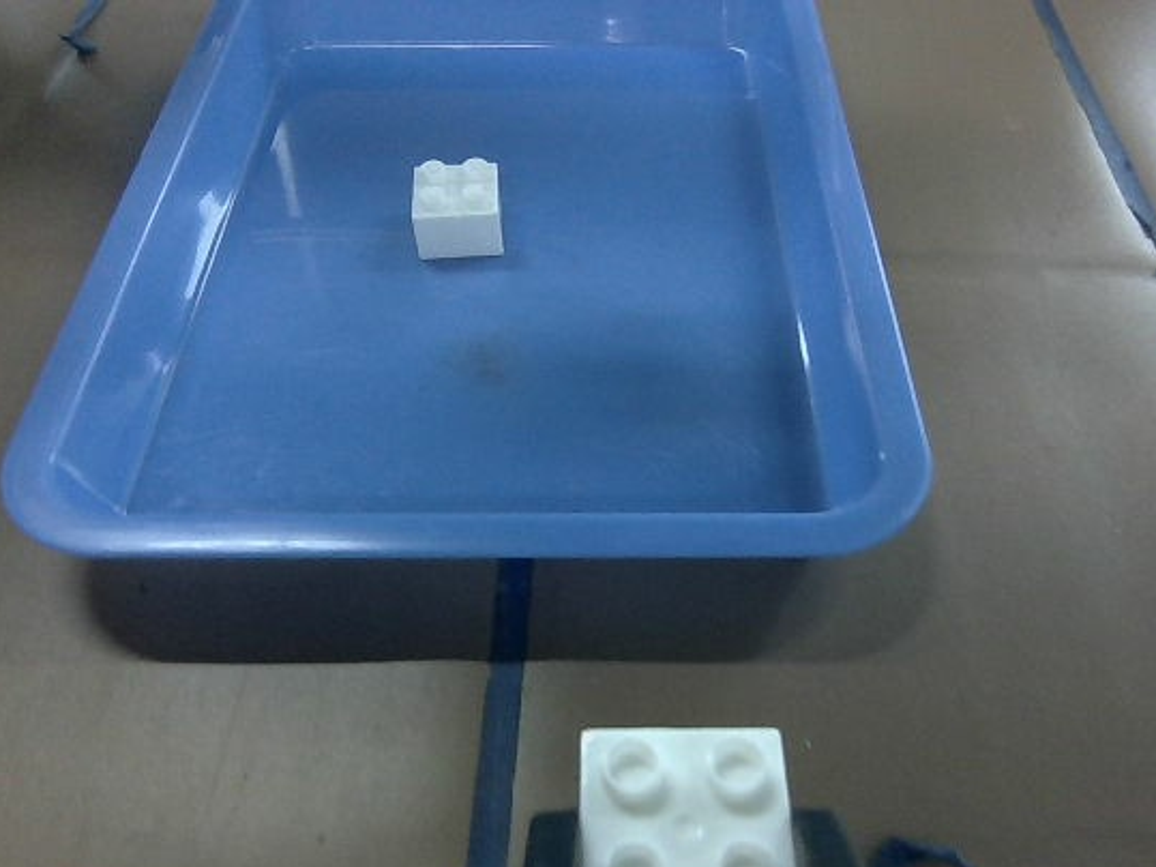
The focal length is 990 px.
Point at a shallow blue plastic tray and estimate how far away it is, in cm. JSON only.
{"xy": [672, 376], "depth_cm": 34.3}
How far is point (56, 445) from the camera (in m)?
0.284
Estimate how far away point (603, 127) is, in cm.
43.5
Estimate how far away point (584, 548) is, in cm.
26.3
